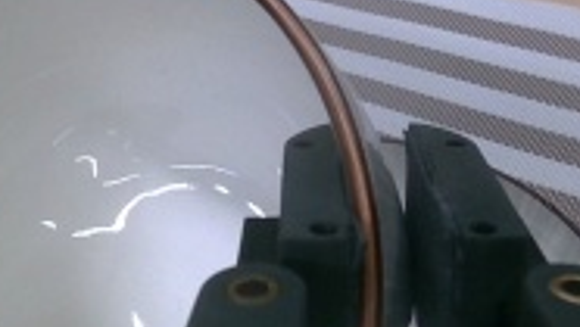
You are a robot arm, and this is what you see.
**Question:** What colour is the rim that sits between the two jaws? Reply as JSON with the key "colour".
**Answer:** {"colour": "brown"}

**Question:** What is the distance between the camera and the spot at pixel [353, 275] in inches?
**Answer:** 3.0 inches or so.

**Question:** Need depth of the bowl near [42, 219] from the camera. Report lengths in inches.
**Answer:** The camera is 7.2 inches from the bowl near [42, 219].

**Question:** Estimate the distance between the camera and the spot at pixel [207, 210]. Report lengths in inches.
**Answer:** Roughly 7.0 inches.

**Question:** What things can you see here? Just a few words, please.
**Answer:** White bowl, dark gripper jaws, striped mat, part of another rimmed dish

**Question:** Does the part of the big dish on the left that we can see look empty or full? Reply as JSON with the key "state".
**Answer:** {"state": "empty"}

